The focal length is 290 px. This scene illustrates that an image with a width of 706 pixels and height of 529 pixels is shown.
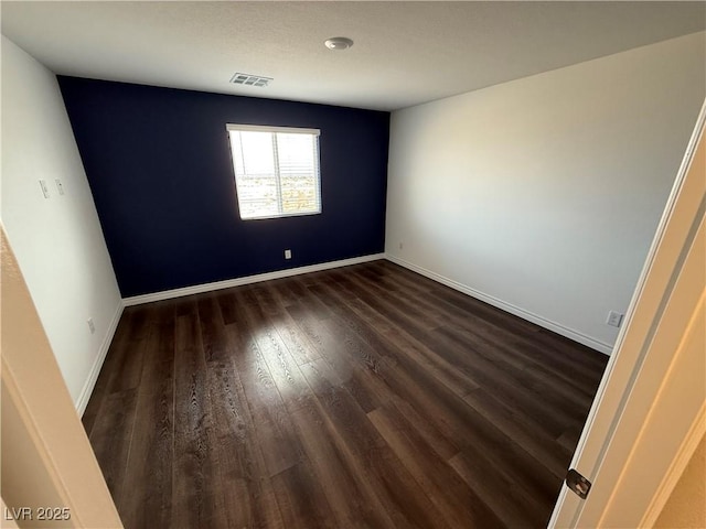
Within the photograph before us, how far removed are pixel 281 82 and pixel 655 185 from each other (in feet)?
10.3

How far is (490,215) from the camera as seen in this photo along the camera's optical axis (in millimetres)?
3176

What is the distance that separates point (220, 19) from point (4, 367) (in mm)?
1953

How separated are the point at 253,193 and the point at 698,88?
3901mm

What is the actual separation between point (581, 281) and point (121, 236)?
451cm

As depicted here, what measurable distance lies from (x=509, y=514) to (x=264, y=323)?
233 cm

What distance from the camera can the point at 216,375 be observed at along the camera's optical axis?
2184 mm

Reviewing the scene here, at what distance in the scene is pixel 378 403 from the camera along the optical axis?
1.92m

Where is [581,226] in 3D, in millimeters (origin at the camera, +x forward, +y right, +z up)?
(2471, 1953, 325)

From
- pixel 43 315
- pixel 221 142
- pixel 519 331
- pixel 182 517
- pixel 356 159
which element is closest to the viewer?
pixel 182 517

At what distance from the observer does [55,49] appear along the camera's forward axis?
1.96 meters

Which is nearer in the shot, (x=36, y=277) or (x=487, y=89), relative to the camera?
(x=36, y=277)

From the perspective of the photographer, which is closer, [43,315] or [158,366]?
[43,315]

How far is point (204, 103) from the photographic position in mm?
3133

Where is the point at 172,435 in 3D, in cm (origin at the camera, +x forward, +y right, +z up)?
(169, -105, -100)

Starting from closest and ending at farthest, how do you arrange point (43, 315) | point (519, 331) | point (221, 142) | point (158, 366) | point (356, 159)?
1. point (43, 315)
2. point (158, 366)
3. point (519, 331)
4. point (221, 142)
5. point (356, 159)

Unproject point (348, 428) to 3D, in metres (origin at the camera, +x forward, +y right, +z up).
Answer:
(1.74, -0.03, -0.98)

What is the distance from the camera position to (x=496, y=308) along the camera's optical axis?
10.6 feet

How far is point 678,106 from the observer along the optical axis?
1881 millimetres

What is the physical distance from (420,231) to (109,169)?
365 centimetres

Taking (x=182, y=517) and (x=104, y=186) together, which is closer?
(x=182, y=517)

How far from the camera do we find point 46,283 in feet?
5.63

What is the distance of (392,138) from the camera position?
14.3ft
